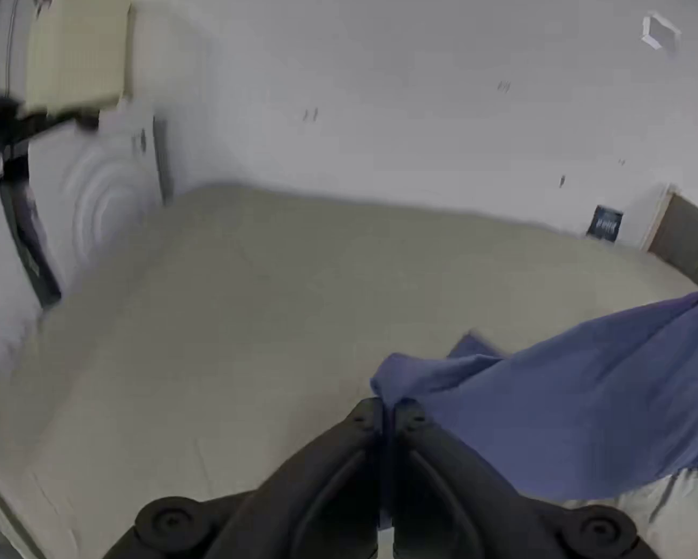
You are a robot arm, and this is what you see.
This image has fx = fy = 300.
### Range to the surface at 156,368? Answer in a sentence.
That's 41.3 cm.

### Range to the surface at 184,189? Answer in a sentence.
That's 116.5 cm.

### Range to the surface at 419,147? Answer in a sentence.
That's 95.7 cm.

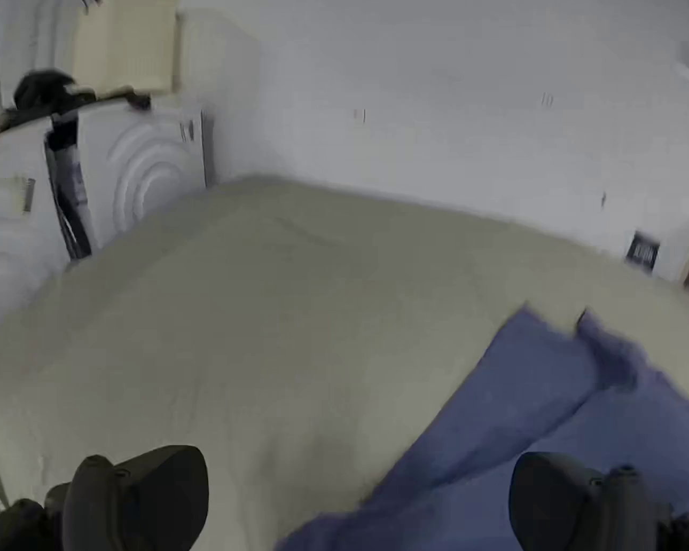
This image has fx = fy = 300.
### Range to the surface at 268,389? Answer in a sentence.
That's 29.7 cm.

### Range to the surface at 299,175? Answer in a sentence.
That's 116.3 cm.

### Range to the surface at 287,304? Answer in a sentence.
That's 42.4 cm.

